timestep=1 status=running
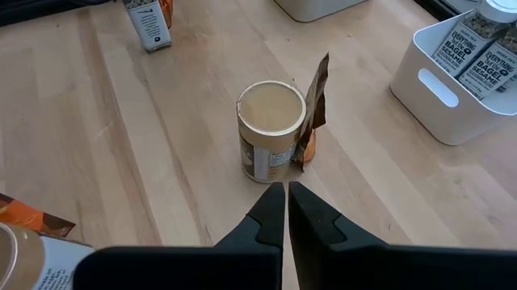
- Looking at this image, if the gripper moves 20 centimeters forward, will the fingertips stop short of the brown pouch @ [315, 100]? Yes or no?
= no
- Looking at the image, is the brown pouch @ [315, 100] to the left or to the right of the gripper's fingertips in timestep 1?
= right
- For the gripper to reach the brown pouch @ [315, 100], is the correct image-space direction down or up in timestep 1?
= up
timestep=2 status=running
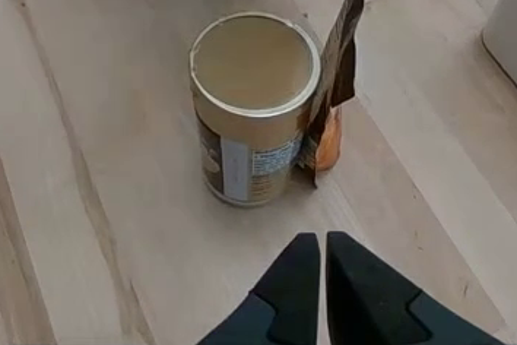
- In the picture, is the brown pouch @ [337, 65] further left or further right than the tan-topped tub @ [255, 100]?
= right
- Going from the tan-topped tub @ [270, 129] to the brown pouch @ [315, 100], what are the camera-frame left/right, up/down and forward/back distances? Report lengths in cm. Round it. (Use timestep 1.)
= right by 4, up by 3 and forward by 2
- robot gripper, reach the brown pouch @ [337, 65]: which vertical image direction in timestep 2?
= up
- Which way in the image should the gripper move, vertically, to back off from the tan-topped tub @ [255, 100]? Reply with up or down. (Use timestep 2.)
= down
